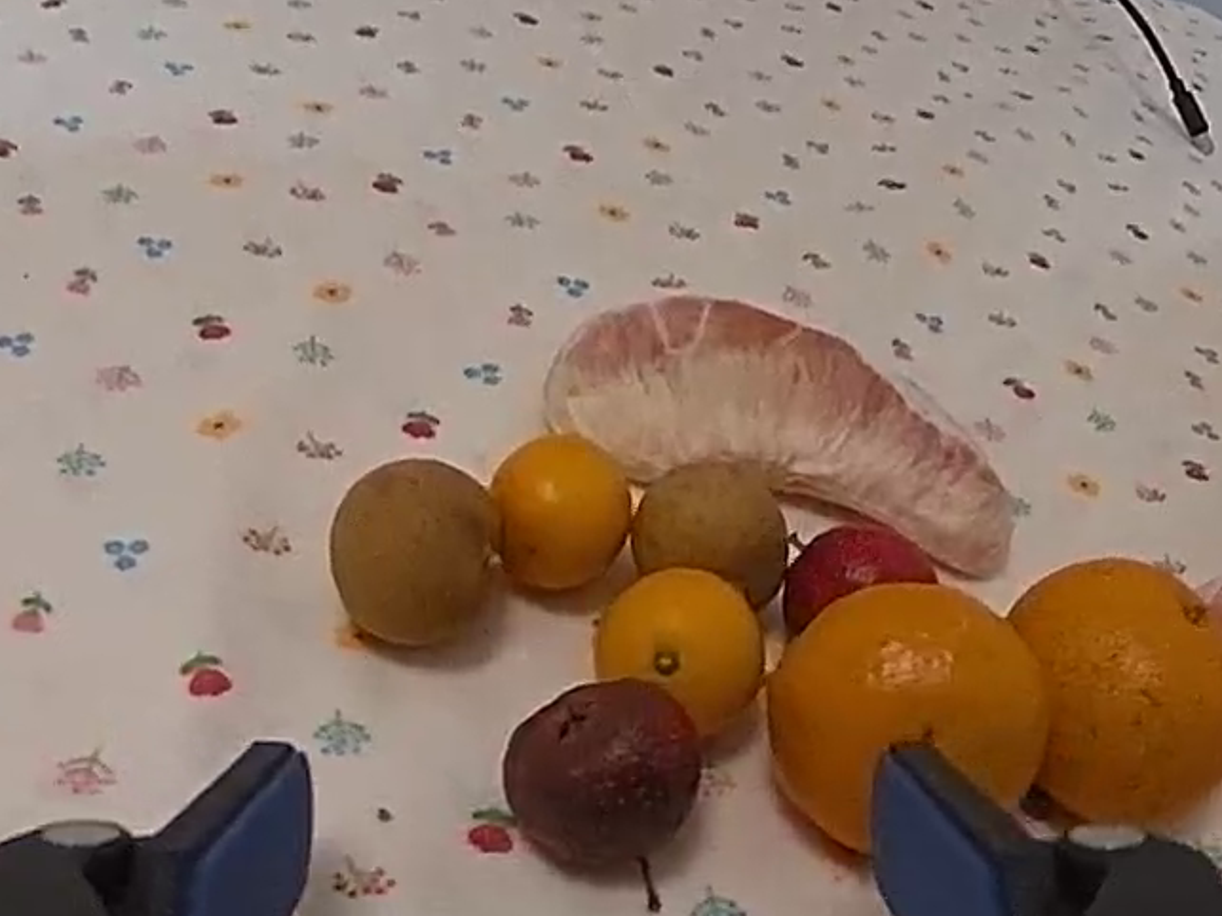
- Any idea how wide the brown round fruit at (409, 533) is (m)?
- Probably around 0.023 m.
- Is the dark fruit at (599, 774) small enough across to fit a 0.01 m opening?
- No
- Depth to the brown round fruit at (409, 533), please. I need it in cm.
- Roughly 19.7 cm from the viewpoint.
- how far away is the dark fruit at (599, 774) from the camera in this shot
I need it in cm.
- Its depth is about 17.5 cm.
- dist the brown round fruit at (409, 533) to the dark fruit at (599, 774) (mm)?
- roughly 45 mm
